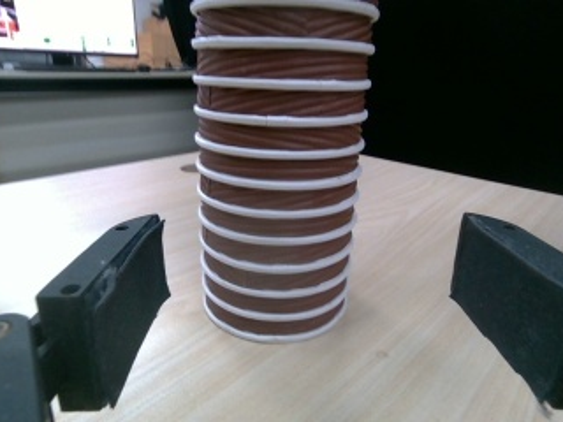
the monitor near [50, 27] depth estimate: 148.3 cm
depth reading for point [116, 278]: 7.2 cm
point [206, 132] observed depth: 18.0 cm
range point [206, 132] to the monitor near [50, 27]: 172.1 cm
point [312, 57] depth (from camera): 15.4 cm
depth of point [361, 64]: 17.3 cm
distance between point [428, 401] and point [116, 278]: 15.3 cm
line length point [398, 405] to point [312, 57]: 15.2 cm
